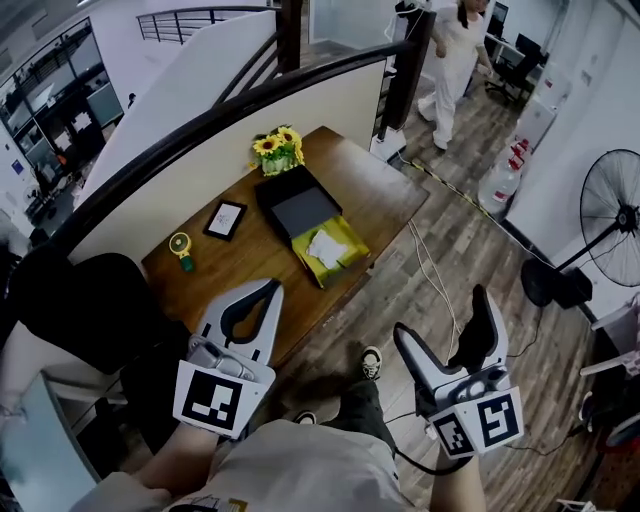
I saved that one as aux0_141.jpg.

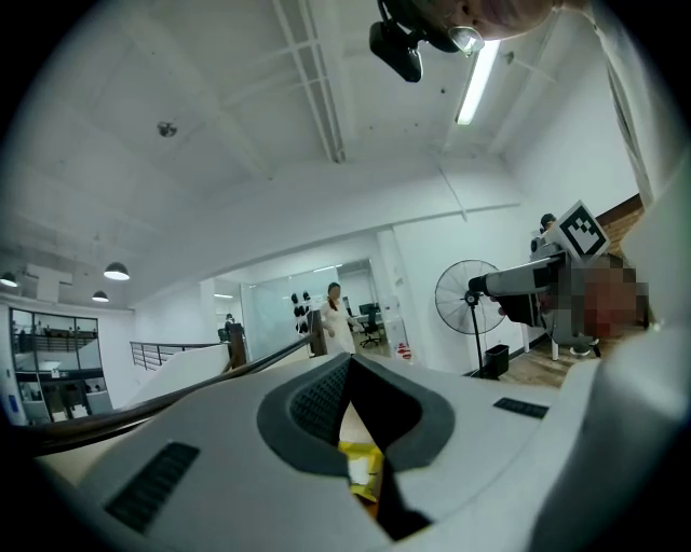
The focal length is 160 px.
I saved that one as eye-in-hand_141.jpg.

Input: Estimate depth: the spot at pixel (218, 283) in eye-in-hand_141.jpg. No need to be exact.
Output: About 338 cm.
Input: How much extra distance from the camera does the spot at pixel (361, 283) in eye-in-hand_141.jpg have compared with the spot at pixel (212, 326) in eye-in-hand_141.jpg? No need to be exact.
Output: Roughly 376 cm farther from the camera.
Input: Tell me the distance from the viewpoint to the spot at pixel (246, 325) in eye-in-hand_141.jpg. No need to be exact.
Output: Roughly 378 cm from the viewpoint.
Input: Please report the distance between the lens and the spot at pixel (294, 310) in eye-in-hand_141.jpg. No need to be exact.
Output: The spot at pixel (294, 310) in eye-in-hand_141.jpg sits about 407 cm away.
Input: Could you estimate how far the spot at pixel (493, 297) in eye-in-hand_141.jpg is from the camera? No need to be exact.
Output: It's roughly 22 cm from the lens.
